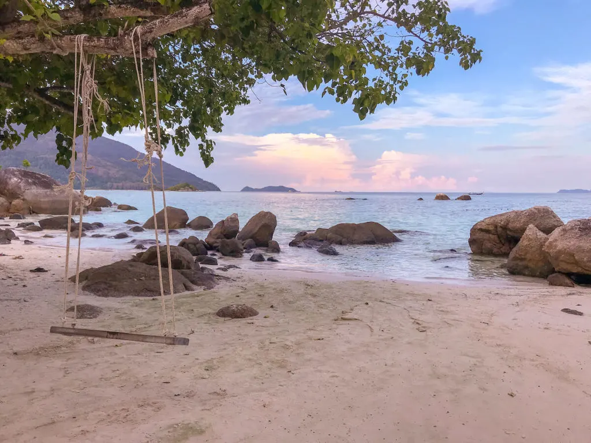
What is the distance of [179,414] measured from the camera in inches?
118

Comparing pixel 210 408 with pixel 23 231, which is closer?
pixel 210 408

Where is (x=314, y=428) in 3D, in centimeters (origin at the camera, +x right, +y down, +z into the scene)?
(14, 154, 291)

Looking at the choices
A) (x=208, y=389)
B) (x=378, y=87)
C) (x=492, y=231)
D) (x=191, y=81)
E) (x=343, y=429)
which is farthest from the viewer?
(x=492, y=231)

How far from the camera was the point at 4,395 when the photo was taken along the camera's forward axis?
3180 millimetres

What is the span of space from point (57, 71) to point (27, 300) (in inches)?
137

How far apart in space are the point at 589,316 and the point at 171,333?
6004 mm

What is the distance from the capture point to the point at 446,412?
3.16 metres

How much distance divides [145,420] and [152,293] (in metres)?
4.21

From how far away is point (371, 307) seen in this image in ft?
21.1

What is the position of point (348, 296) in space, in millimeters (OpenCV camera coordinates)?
(996, 1395, 7324)

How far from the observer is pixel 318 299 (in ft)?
23.2

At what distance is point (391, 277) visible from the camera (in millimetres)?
10367

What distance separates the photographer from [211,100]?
273 inches

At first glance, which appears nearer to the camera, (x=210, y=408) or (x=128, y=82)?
(x=210, y=408)

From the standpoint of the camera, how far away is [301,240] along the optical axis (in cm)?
1783

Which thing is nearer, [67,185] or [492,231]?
[67,185]

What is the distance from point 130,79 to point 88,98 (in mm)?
2105

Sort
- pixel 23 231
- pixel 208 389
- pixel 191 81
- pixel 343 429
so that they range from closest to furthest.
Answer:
pixel 343 429
pixel 208 389
pixel 191 81
pixel 23 231

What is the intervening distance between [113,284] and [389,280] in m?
6.14

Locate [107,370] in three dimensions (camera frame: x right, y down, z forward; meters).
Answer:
(-1.80, 1.42, 3.75)

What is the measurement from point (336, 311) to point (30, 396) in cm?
416

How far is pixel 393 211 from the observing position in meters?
50.1
